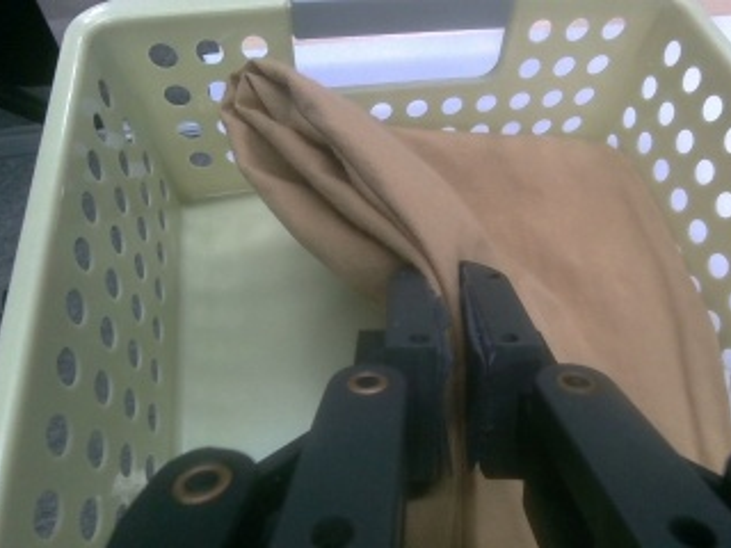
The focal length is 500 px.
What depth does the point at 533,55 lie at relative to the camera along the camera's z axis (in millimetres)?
190

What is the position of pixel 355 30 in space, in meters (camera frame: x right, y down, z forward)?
(-0.003, -0.084, 0.172)

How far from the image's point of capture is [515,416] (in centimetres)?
7.9

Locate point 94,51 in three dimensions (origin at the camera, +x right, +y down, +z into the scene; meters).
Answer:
(-0.081, -0.067, 0.154)

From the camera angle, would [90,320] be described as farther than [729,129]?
No

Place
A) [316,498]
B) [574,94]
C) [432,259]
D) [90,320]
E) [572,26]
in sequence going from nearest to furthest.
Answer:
[316,498], [432,259], [90,320], [572,26], [574,94]

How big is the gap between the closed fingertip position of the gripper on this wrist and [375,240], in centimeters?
2.2

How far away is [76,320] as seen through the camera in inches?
4.79

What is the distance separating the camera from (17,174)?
107.0 cm

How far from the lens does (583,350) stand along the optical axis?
0.164m

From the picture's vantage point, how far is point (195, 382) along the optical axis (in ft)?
0.593

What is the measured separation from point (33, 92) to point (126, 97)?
1129mm

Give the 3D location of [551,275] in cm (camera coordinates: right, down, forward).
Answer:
(6.9, 0.0, 18.1)

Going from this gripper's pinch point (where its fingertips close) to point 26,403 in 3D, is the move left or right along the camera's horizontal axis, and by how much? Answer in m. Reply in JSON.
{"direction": "left", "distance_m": 0.082}

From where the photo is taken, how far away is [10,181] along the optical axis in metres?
1.062

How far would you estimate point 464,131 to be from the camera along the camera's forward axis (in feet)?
0.708

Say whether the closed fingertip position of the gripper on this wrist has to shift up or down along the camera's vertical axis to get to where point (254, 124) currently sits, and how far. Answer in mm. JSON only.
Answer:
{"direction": "up", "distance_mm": 44}

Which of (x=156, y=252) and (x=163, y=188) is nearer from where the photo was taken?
(x=156, y=252)

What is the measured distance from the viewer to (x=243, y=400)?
178 mm

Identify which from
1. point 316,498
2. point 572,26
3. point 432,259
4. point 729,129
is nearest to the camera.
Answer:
point 316,498

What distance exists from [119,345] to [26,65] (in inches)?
45.72

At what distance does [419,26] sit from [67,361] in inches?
5.86

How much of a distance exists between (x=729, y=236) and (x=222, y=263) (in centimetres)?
18.8

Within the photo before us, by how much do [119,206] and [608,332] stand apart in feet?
0.541

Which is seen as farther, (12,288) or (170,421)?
(170,421)

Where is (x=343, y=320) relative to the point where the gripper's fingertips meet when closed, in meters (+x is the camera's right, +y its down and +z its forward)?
(-0.025, 0.011, 0.081)

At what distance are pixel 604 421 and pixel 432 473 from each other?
32 mm
